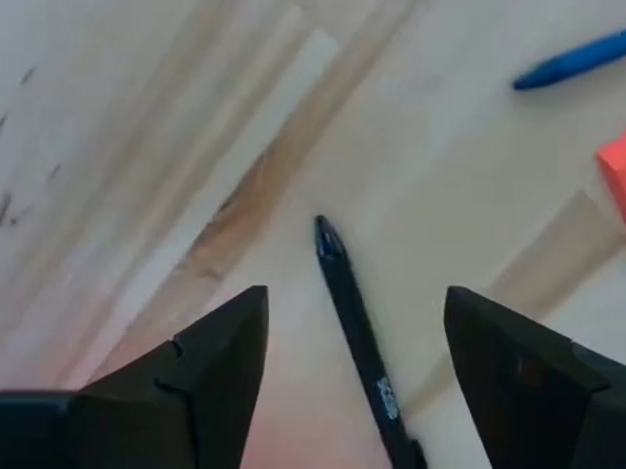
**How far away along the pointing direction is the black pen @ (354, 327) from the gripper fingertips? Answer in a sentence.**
In the pointing direction, the distance still to close between the jaws and the black pen @ (354, 327) is 38 millimeters.

